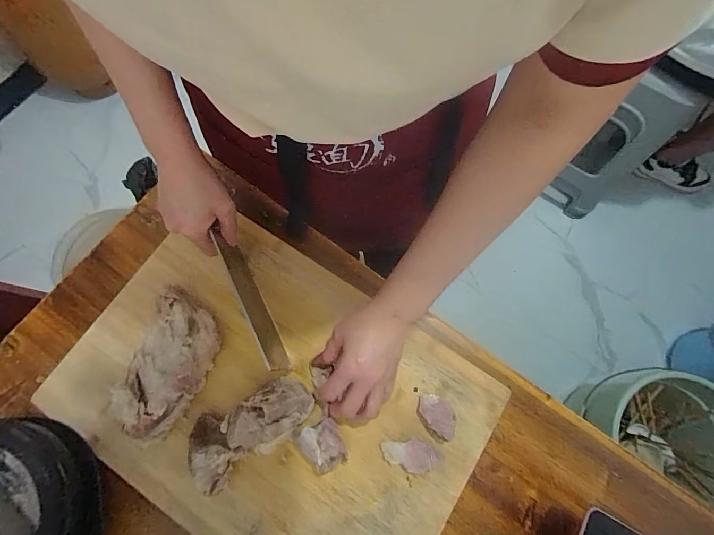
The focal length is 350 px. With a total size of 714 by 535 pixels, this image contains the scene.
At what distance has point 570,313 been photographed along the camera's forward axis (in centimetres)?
127.2

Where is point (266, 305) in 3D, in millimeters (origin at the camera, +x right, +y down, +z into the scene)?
(-121, 51, 474)

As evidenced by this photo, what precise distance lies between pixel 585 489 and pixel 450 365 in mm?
210

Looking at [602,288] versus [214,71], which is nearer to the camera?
[214,71]

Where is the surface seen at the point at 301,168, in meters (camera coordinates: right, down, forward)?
(-0.080, -0.142, 0.507)

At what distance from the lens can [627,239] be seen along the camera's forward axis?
1465 millimetres

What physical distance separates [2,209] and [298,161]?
1.515 metres

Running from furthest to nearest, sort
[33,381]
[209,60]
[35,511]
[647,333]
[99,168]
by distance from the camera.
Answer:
[99,168] > [647,333] > [33,381] > [35,511] > [209,60]

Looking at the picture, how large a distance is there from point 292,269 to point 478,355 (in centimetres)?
27.5

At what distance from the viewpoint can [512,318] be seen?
137.4cm

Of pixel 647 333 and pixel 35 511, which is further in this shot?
pixel 647 333

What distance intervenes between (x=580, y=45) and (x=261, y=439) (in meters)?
0.435

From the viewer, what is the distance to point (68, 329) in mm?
481

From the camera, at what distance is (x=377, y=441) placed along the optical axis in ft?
1.394

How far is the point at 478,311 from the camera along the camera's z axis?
4.649 ft

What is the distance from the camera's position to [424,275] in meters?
0.355

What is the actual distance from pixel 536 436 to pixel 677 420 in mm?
821

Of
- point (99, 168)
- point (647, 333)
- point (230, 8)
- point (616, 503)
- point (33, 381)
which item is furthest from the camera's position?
point (99, 168)

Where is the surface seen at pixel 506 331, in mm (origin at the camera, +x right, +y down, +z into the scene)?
(570, 247, 1351)

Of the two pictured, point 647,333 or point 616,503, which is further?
point 647,333

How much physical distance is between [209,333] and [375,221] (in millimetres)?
263

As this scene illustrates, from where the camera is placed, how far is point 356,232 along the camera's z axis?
50.9 centimetres

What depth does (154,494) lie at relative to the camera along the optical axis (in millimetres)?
413
